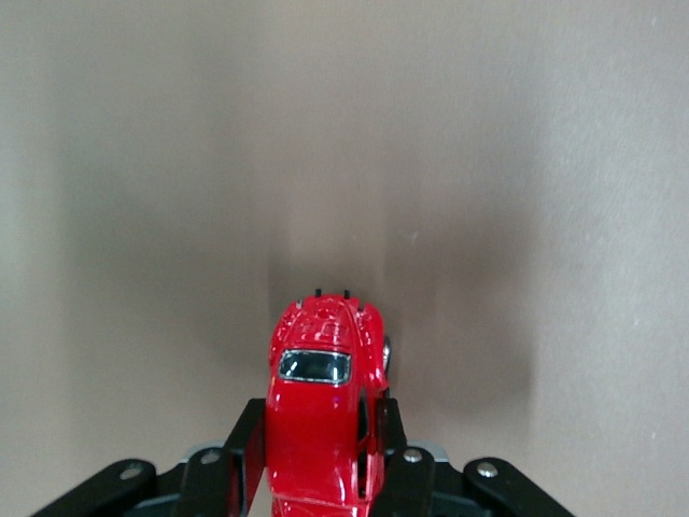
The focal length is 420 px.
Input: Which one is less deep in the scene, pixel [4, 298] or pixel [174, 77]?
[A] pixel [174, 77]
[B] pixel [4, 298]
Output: [A] pixel [174, 77]
